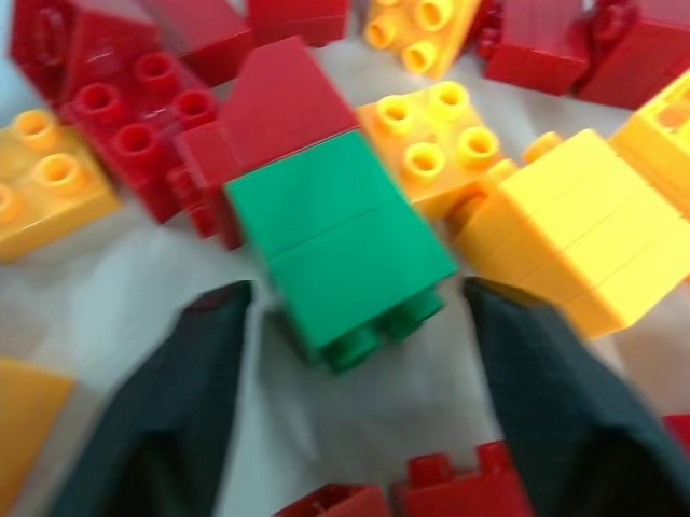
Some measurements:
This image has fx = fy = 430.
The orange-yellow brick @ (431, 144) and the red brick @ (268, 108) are 4.0 cm apart.
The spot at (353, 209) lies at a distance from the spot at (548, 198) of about 4.4 cm.
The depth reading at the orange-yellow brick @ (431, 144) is 10.5 cm.
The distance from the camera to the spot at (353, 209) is 8.9 cm.
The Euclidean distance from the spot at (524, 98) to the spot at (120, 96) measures 12.3 cm.
